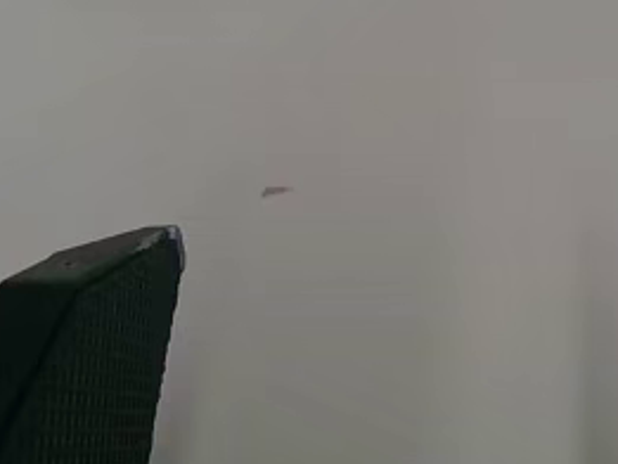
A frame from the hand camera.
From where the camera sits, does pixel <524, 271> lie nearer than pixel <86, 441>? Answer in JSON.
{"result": false}
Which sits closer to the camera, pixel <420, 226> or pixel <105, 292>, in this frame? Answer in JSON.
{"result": "pixel <105, 292>"}
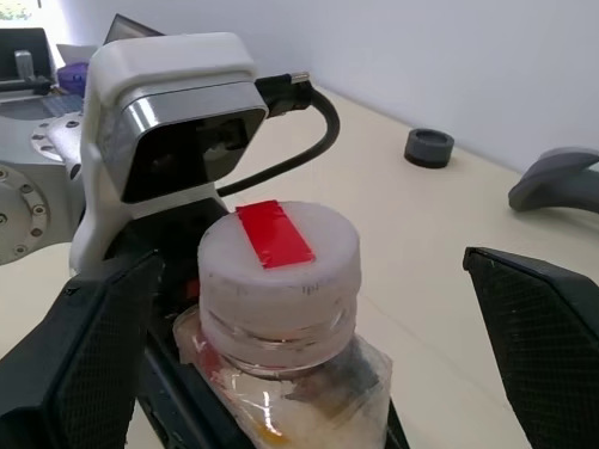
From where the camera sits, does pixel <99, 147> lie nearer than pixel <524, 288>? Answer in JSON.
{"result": false}
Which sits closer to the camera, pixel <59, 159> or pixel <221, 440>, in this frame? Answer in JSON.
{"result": "pixel <221, 440>"}
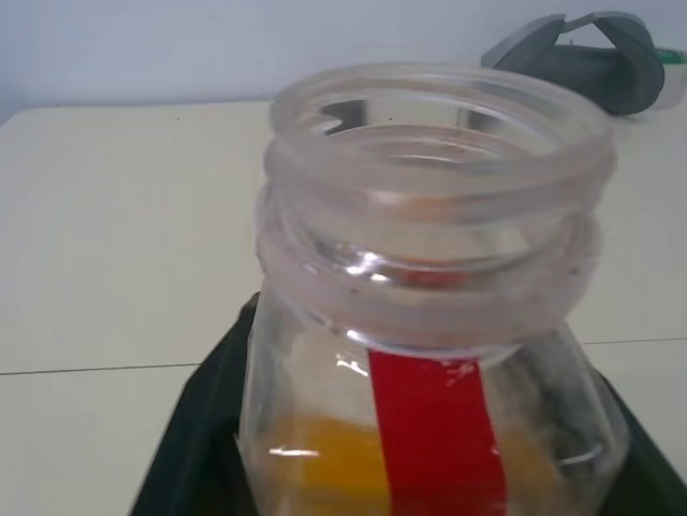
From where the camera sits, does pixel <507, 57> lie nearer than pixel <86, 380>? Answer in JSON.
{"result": false}
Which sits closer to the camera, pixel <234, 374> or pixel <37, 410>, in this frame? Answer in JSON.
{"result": "pixel <234, 374>"}
